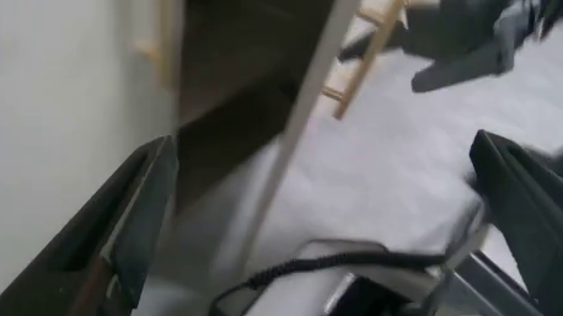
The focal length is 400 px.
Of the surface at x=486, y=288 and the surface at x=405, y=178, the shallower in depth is the surface at x=486, y=288.
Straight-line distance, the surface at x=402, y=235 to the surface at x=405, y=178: 18 cm.
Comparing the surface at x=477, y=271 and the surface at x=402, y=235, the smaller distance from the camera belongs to the surface at x=477, y=271.
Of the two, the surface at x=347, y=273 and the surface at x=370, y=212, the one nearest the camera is the surface at x=347, y=273.
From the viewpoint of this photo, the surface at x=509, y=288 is 50 cm away.
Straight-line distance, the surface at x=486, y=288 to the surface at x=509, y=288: 3 cm.
